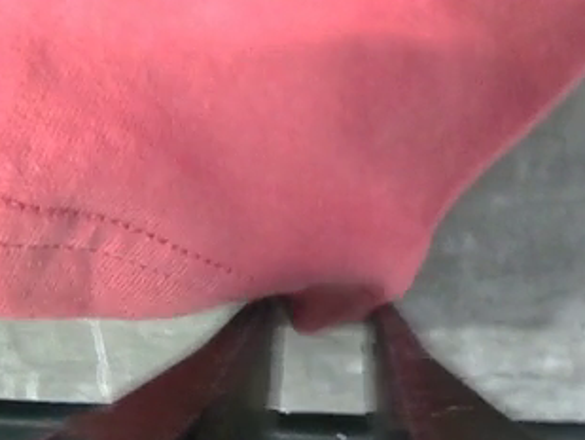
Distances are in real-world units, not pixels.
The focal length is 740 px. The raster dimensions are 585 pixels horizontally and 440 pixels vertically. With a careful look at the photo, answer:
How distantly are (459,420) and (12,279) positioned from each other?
7.6cm

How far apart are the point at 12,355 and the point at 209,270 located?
63 millimetres

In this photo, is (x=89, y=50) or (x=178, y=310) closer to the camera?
(x=89, y=50)

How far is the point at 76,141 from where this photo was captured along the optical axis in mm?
111

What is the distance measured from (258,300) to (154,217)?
3.0 cm

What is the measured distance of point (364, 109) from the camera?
0.365 feet

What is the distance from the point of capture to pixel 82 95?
4.29 inches

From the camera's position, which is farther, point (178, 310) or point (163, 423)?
point (178, 310)

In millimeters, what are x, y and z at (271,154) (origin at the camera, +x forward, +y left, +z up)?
(115, 3, 10)

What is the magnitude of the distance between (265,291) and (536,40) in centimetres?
6.3

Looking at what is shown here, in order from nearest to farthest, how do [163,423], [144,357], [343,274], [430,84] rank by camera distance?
[163,423] → [430,84] → [343,274] → [144,357]

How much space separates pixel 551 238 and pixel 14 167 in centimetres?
9.3

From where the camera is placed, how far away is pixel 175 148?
11.4 cm

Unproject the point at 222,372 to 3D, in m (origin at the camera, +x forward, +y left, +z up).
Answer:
(0.112, 0.010, -0.023)

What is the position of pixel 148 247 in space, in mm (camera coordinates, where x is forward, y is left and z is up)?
(122, 23, -4)

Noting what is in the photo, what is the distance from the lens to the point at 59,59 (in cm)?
10.7

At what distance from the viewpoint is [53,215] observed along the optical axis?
0.381 ft

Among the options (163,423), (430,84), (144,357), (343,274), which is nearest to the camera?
(163,423)

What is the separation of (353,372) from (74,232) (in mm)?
72

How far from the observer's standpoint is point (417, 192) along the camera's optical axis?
122mm

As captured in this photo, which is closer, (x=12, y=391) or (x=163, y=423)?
(x=163, y=423)

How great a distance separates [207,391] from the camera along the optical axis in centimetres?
10.4

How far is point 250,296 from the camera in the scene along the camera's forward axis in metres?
0.137
